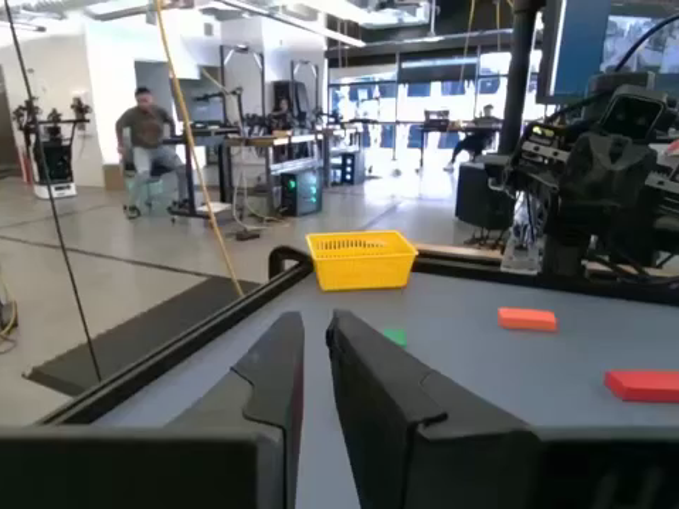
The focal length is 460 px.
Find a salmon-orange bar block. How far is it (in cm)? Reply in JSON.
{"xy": [515, 318], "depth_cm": 54.2}
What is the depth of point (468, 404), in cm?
6.3
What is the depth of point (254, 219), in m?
4.916
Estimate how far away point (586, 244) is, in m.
0.649
